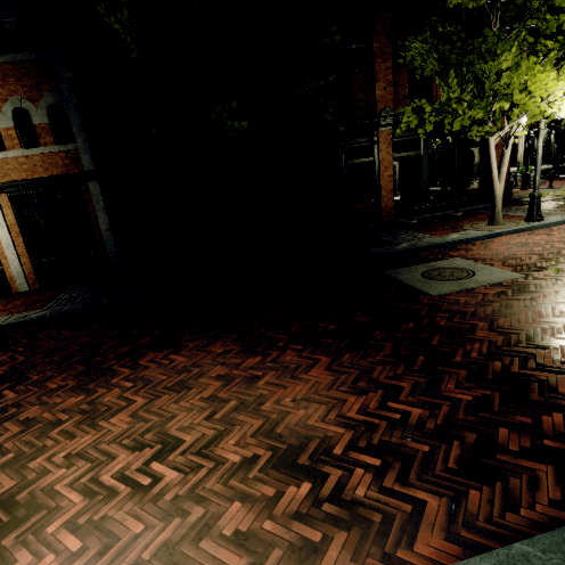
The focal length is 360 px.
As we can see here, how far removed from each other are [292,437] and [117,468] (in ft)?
5.78

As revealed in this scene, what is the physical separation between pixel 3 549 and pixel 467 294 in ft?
23.6

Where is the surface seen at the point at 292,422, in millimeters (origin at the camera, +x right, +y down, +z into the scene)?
(98, 1523, 3897)

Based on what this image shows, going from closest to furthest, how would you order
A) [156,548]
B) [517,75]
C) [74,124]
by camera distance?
[156,548], [517,75], [74,124]

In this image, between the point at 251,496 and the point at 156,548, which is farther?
the point at 251,496

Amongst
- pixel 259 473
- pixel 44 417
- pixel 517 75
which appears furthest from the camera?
pixel 517 75

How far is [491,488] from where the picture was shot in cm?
284

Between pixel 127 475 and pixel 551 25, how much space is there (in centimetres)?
1169

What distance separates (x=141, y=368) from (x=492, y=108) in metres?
10.9

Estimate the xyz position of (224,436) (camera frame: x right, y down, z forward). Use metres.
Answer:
(-0.62, 1.65, 3.79)

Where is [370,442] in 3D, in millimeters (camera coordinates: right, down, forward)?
(840, 1545, 3464)

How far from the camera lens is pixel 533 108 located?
9282 mm

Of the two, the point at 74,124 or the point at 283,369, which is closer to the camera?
the point at 283,369

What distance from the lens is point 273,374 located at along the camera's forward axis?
491 cm

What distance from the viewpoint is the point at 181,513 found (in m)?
2.94

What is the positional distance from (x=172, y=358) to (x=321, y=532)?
382 centimetres

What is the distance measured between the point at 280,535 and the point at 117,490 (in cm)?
162

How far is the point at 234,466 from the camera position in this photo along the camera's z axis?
3.37 m

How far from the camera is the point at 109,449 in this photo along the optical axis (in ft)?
12.5

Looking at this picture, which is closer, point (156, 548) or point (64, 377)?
point (156, 548)

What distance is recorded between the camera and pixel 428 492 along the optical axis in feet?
9.39

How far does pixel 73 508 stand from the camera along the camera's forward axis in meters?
3.11

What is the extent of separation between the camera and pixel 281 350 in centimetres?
558
